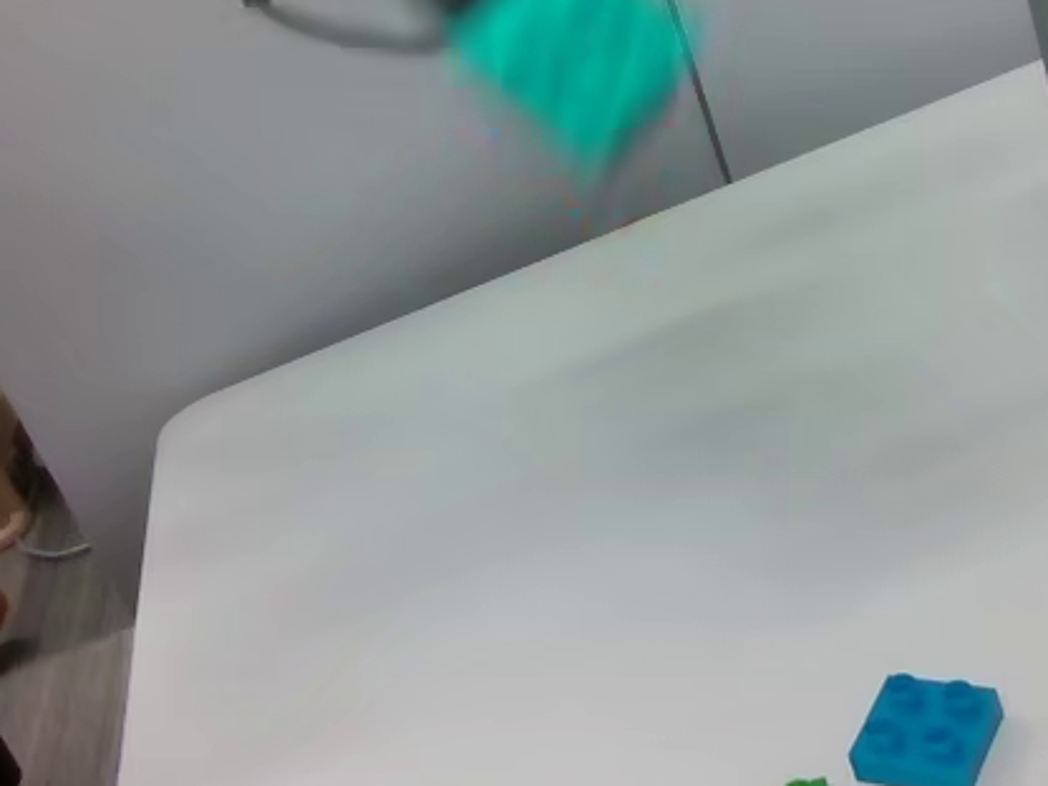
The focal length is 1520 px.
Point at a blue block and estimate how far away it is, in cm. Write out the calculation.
Location: (925, 734)
Edges: (865, 723), (992, 745)
Apparent size = √((992 − 865)² + (745 − 723)²) = 129 px
Physical size ≈ 3.4 cm
Distance = focal length × physical size ÷ apparent size = 1520 × 3.4 ÷ 129 = 40.1 cm
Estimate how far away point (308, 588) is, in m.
0.581
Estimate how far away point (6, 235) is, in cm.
75.0
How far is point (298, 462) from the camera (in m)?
0.676
